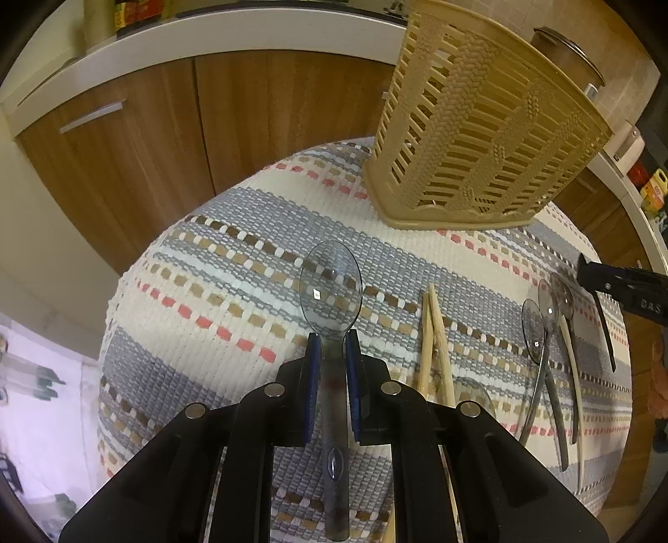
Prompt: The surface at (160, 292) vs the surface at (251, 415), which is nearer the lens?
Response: surface at (251, 415)

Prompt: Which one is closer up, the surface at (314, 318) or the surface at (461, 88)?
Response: surface at (461, 88)

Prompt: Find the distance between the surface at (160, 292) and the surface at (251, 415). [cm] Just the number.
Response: 10.4

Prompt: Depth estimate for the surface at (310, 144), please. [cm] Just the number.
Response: 32.8

